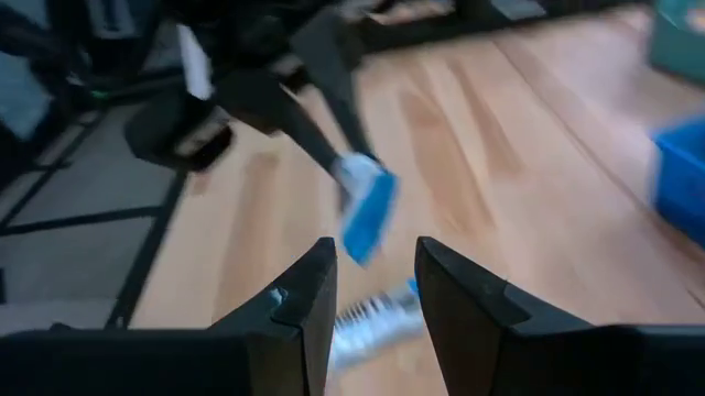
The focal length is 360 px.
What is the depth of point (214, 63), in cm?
18.2
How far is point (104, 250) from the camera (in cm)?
145.1
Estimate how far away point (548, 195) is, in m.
0.28
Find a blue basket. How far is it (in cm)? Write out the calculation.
Location: (681, 141)
Edges: (680, 124), (680, 229)
Size in pixels = 229 - 124 = 105 px
Physical size: about 6.7 cm
Depth = focal length * physical size / size in pixels = 360 * 6.7 / 105 = 23.0 cm
